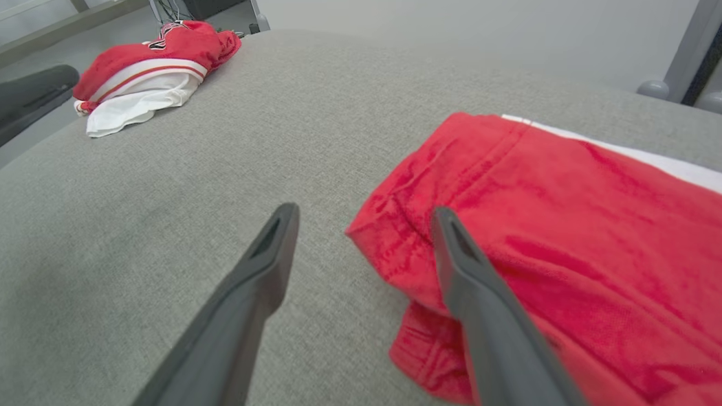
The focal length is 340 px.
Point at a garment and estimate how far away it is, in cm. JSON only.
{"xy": [141, 78], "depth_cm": 34.6}
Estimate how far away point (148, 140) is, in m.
0.32
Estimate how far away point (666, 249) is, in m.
0.13
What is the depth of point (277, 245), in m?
0.09
